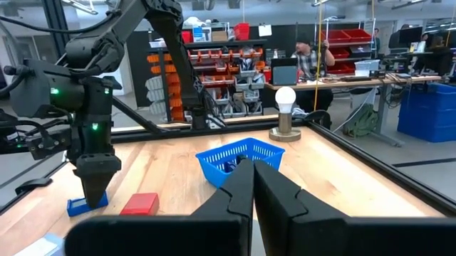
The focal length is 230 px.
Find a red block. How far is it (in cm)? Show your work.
Pixel: (143, 205)
Endpoints: (127, 204), (159, 204)
Apparent size = 159 - 127 = 32 px
Physical size ≈ 5.0 cm
Depth = focal length * physical size / apparent size = 230 * 5.0 / 32 = 35.9 cm
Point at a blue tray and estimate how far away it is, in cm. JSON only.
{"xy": [258, 150], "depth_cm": 52.5}
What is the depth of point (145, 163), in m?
0.578
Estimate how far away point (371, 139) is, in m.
2.597
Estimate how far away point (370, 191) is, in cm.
40.8
